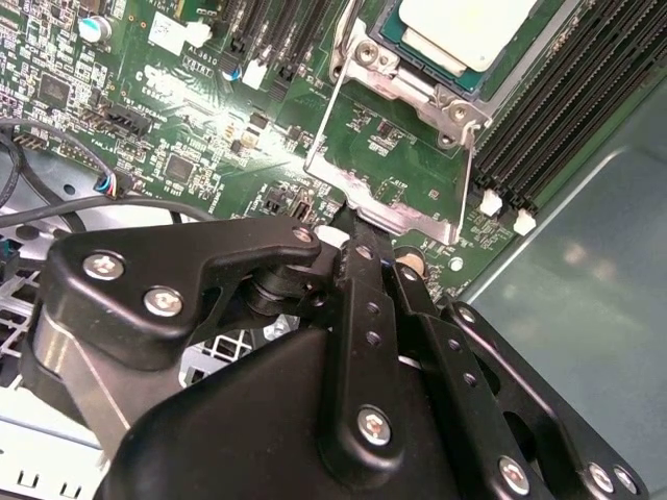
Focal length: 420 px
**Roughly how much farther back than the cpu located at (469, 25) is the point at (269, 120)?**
28 millimeters

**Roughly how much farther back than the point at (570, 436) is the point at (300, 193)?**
112 millimeters

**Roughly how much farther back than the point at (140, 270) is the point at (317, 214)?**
133 millimeters

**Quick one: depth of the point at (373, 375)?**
73 millimeters

